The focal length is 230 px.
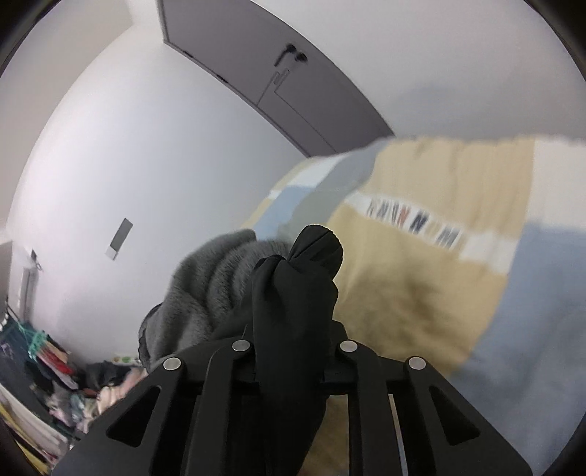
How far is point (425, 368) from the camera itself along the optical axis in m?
0.064

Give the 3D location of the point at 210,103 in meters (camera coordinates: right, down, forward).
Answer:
(-0.575, -1.009, 1.302)

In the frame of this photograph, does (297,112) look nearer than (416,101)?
No

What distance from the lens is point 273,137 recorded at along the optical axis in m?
1.535

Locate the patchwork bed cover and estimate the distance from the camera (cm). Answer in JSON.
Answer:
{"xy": [421, 256], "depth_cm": 19.4}

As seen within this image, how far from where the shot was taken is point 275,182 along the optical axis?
5.327 feet

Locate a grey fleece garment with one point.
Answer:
(212, 278)

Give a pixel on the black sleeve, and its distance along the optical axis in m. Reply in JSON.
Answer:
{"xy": [300, 278], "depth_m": 0.104}

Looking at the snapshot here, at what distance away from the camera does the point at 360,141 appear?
40.14 inches

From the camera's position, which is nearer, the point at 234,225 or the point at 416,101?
the point at 416,101

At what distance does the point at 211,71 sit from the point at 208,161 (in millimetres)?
691

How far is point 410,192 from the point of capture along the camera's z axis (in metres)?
0.248

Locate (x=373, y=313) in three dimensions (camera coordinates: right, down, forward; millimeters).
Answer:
(78, 66, 198)

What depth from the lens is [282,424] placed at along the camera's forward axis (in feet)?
0.208

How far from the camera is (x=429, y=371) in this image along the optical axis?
62mm

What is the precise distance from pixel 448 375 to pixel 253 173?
1612 millimetres

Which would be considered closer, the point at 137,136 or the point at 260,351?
the point at 260,351

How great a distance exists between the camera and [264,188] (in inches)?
63.29

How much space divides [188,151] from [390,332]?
1.596 meters

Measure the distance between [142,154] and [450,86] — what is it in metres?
1.726
